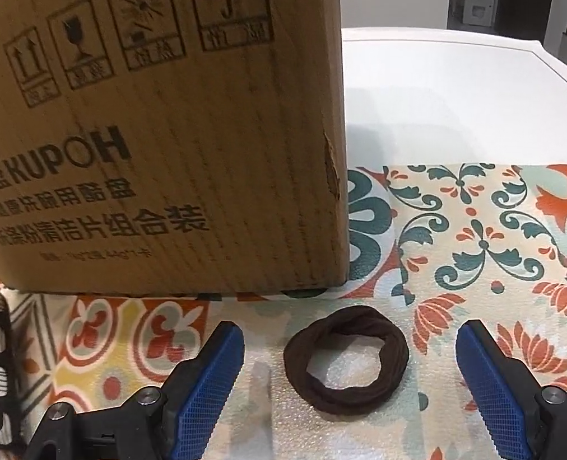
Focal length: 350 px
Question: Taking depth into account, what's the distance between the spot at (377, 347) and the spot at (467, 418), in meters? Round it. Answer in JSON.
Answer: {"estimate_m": 0.05}

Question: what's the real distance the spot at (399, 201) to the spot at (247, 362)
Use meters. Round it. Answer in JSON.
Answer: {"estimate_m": 0.12}

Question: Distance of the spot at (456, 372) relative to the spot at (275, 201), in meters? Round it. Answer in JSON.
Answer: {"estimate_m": 0.10}

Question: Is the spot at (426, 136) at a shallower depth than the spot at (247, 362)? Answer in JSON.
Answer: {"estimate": false}

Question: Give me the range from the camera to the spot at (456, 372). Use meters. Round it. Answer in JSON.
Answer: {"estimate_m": 0.12}

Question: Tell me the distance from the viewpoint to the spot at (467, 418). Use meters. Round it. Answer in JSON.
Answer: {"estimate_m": 0.10}

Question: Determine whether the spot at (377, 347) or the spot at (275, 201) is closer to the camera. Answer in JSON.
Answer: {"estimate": "spot at (275, 201)"}

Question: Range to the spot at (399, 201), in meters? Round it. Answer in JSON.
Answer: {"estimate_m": 0.18}

